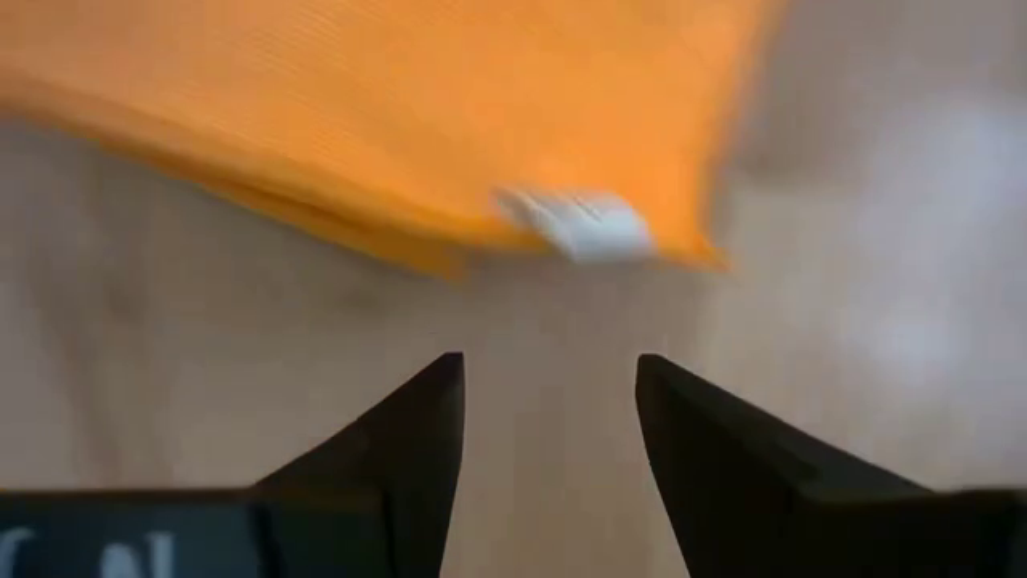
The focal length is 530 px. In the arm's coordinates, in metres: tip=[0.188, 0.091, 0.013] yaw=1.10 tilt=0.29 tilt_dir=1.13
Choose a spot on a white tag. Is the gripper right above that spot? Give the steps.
White tag: pixel (578, 225)
Where the gripper would land: (515, 314)
Error right in the picture: about 0.010 m
Error up in the picture: about 0.027 m
Picture right, in the arm's axes = (cos(yaw), sin(yaw)) = (cos(1.10), sin(1.10)) = (0.454, 0.891)
Picture up, in the arm's axes = (-sin(yaw), cos(yaw)) = (-0.891, 0.454)
Move = error right * picture right + error up * picture up = 0.010 * (0.454, 0.891) + 0.027 * (-0.891, 0.454) = (-0.020, 0.021) m
New position = tip + move = (0.188, 0.091) + (-0.020, 0.021) = (0.168, 0.112) m
Length of the move = sqrt((-0.020)^2 + 0.021^2) = 0.029 m
Lined up (within 0.02 m)? 0.029 >= 0.02, so no
